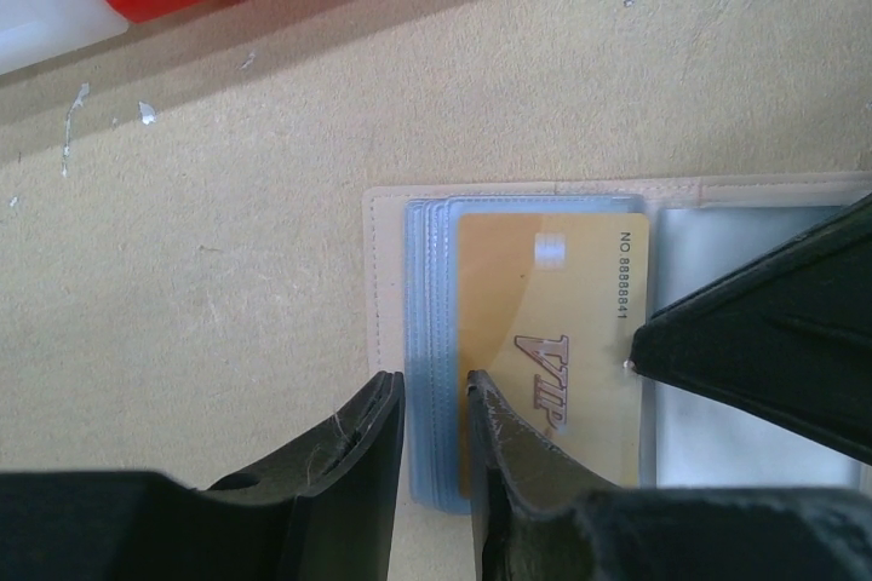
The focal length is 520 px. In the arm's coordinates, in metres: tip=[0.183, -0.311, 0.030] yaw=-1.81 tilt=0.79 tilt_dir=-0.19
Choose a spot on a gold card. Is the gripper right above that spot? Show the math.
Gold card: at (554, 266)
Going straight down, the gripper lands at: (436, 378)
Offset right in the picture ~ 0.033 m
Offset up in the picture ~ 0.033 m
Picture right, in the arm's axes = (cos(yaw), sin(yaw)) = (cos(-1.81), sin(-1.81)) = (-0.237, -0.972)
Picture up, in the arm's axes = (-sin(yaw), cos(yaw)) = (0.972, -0.237)
Move = offset right * picture right + offset up * picture up = 0.033 * (-0.237, -0.972) + 0.033 * (0.972, -0.237) = (0.024, -0.040) m
New position = tip + move = (0.183, -0.311) + (0.024, -0.040) = (0.207, -0.351) m
Length of the move = sqrt(0.024**2 + (-0.040)**2) = 0.047 m
Lined up (within 0.02 m)? 0.047 >= 0.02, so no
